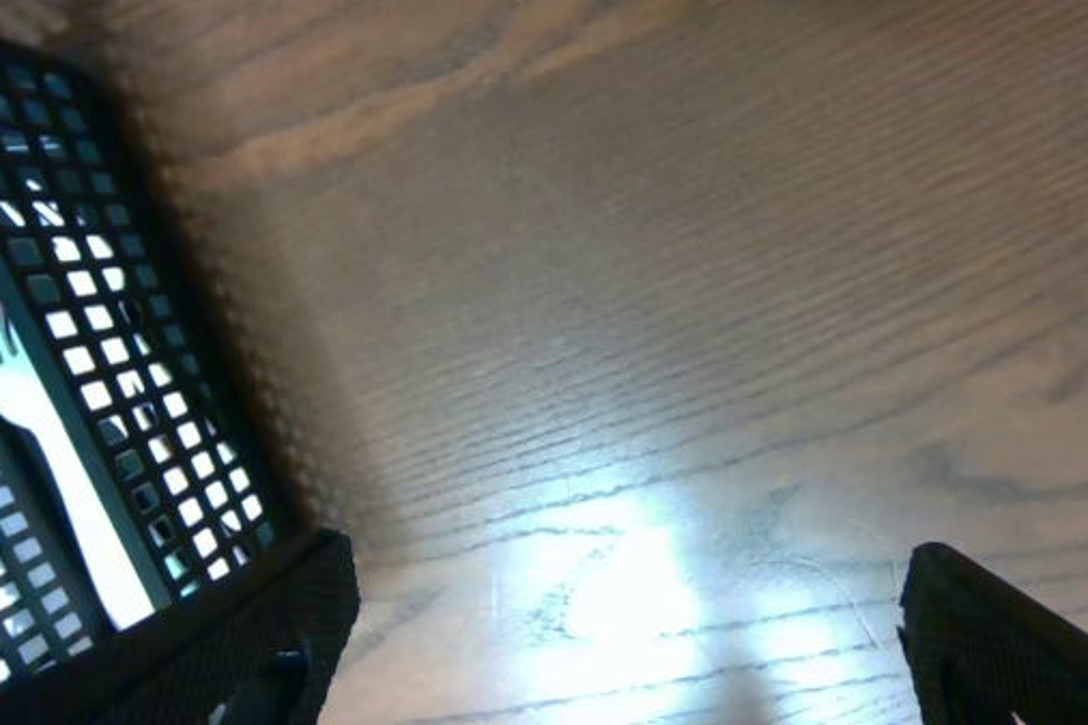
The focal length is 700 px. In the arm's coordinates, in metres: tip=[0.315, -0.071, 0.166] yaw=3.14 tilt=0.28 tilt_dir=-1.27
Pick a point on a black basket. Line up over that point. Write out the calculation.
Black basket: pixel (59, 250)
Spot straight below the gripper: (665, 349)
Offset right in the picture ≈ -0.195 m
Offset up in the picture ≈ 0.040 m
Picture right, in the arm's axes = (cos(yaw), sin(yaw)) = (cos(3.14), sin(3.14)) = (-1.000, 0.002)
Picture up, in the arm's axes = (-sin(yaw), cos(yaw)) = (-0.002, -1.000)
Move = offset right × picture right + offset up × picture up = -0.195 × (-1.000, 0.002) + 0.040 × (-0.002, -1.000) = (0.195, -0.040) m
Goal = tip + move = (0.315, -0.071) + (0.195, -0.040) = (0.510, -0.111) m
Length of the move = √(0.195² + (-0.040)²) = 0.199 m
Lined up before moving (within 0.02 m)? 0.199 ≥ 0.02, so no
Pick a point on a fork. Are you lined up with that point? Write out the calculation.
Fork: pixel (11, 381)
Spot straight below the gripper: (665, 349)
Offset right in the picture ≈ -0.267 m
Offset up in the picture ≈ -0.016 m
Picture right, in the arm's axes = (cos(yaw), sin(yaw)) = (cos(3.14), sin(3.14)) = (-1.000, 0.002)
Picture up, in the arm's axes = (-sin(yaw), cos(yaw)) = (-0.002, -1.000)
Move = offset right × picture right + offset up × picture up = -0.267 × (-1.000, 0.002) + (-0.016) × (-0.002, -1.000) = (0.267, 0.015) m
Goal = tip + move = (0.315, -0.071) + (0.267, 0.015) = (0.582, -0.056) m
Length of the move = √(0.267² + 0.015²) = 0.267 m
Lined up (within 0.02 m)? 0.267 ≥ 0.02, so no
